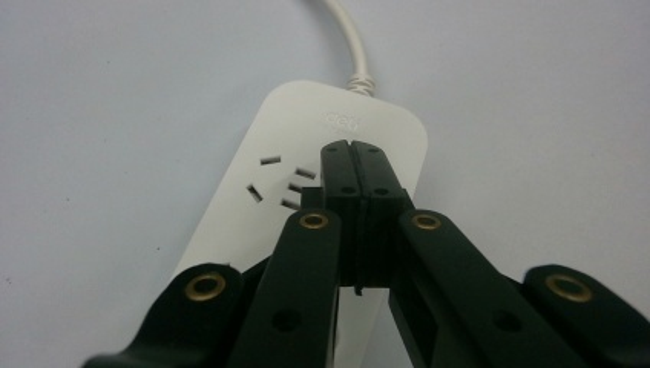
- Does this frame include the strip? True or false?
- true
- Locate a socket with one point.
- (279,184)
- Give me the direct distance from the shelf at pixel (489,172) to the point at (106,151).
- shelf not found
